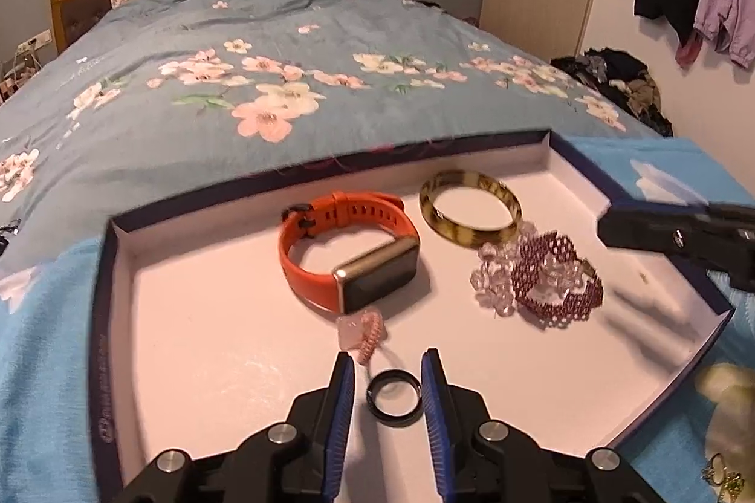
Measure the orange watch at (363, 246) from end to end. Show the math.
True size ≈ 6.4 cm
Edges: (283, 271), (416, 230)
Apparent size = √((416 - 283)² + (271 - 230)²) = 139 px
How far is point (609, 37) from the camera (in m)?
1.316
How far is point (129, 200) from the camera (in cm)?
30.0
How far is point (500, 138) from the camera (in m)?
0.236
